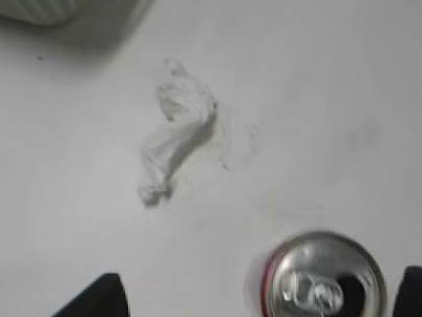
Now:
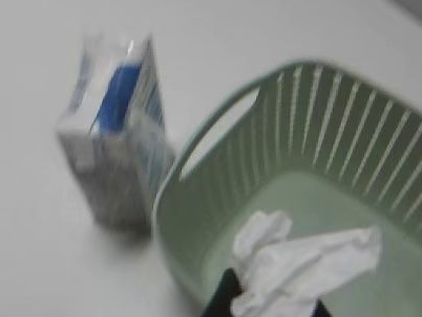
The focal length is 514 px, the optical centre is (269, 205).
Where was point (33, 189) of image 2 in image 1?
out of view
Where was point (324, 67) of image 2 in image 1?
out of view
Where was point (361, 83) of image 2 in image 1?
out of view
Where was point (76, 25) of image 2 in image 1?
out of view
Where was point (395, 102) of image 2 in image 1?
out of view
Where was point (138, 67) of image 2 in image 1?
out of view
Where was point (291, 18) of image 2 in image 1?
out of view
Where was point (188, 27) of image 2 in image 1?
out of view
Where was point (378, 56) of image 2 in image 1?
out of view
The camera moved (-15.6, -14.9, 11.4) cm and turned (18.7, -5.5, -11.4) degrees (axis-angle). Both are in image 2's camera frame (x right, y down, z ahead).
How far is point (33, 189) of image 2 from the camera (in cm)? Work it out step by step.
In image 1: out of view, so can't triangulate
Depth by eye ≈ 34.9 cm
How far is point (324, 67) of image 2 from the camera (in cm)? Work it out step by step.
In image 1: out of view, so can't triangulate
Depth by eye ≈ 29.1 cm
